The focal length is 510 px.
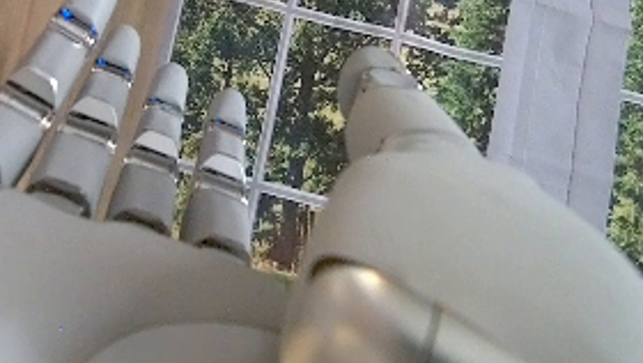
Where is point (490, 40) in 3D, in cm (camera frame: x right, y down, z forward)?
(19.2, -16.2, 68.0)

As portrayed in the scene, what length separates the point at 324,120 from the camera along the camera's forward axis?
624 millimetres

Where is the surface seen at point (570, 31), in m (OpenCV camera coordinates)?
(0.288, -0.175, 0.710)

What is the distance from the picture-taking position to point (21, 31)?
7.50 inches

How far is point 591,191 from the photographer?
711 mm

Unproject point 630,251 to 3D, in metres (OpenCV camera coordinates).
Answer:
(0.336, 0.065, 0.724)

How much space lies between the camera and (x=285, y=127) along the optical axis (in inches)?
24.06

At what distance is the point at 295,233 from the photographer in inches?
24.21

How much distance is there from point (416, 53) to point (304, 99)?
0.145m

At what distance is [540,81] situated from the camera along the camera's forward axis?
697mm

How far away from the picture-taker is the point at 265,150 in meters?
0.605

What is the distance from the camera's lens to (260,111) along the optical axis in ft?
1.977

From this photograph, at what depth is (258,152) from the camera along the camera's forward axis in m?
0.603
